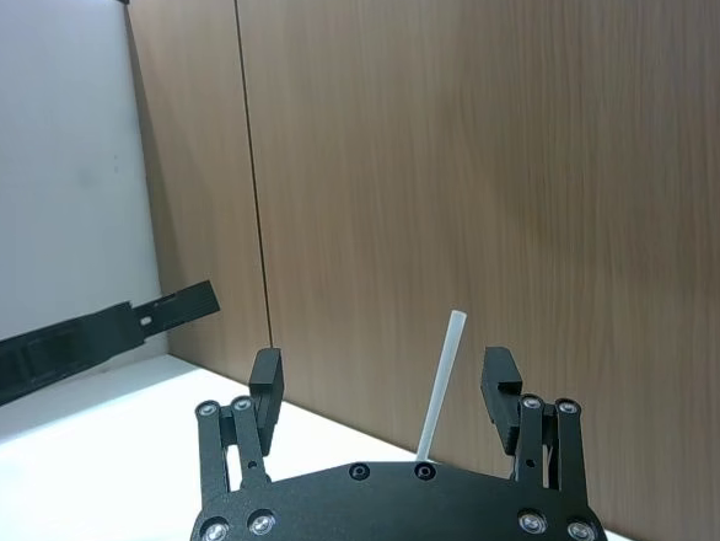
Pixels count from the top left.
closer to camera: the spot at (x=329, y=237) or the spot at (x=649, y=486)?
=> The spot at (x=649, y=486)
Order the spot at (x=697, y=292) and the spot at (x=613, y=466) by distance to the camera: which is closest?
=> The spot at (x=697, y=292)
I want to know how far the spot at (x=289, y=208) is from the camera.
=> 600mm
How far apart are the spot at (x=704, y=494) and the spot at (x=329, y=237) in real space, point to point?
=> 397mm
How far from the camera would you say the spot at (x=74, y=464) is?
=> 550mm
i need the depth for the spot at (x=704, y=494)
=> 335mm
